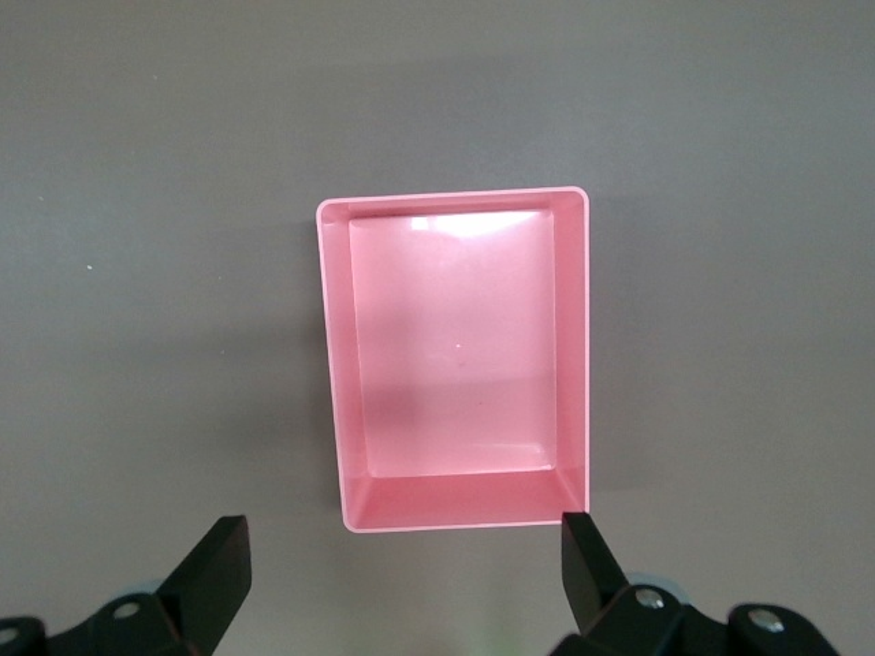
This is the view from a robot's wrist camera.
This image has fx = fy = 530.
[request] How far ahead of the fingertips is the pink-red rectangular plastic bin at (458,356), measured along the gripper's pointing direction in centimeters? Number only.
[reply] 42.4
[request] Is the pink-red rectangular plastic bin at (458,356) on the gripper's right or left side?
[reply] right
